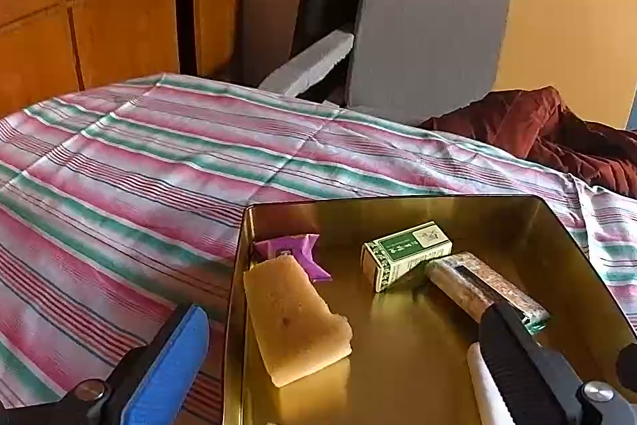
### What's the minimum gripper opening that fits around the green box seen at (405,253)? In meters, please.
0.034 meters

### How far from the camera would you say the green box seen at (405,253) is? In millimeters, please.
326 millimeters

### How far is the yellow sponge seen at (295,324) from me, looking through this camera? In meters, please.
0.242 meters

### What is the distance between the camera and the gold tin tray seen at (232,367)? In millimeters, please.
225 millimeters

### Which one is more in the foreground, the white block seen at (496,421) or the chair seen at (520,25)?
the white block

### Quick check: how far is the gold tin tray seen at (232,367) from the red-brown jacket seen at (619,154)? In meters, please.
0.650 meters

